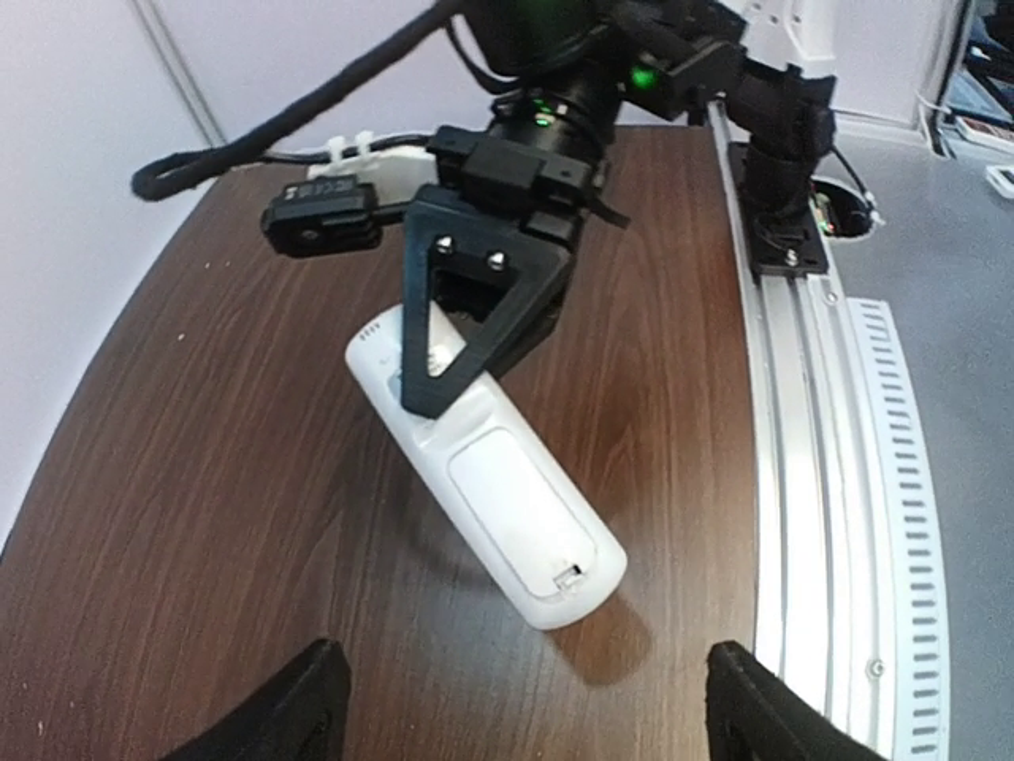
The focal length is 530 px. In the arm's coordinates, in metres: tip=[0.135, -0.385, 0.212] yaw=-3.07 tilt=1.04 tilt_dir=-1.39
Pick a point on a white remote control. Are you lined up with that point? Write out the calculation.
White remote control: at (533, 530)
Going straight down, the gripper lands at: (589, 704)
Gap right in the image ≈ -0.010 m
Gap up in the image ≈ 0.056 m
Image right, in the arm's axes = (cos(yaw), sin(yaw)) = (cos(-3.07), sin(-3.07)) = (-0.997, -0.072)
Image up, in the arm's axes = (-sin(yaw), cos(yaw)) = (0.072, -0.997)
Move = gap right × image right + gap up × image up = -0.010 × (-0.997, -0.072) + 0.056 × (0.072, -0.997) = (0.014, -0.055) m
Goal = tip + move = (0.135, -0.385) + (0.014, -0.055) = (0.149, -0.440) m
Length of the move = √(0.014² + (-0.055)²) = 0.057 m
Lined up (within 0.02 m)? 0.057 ≥ 0.02, so no
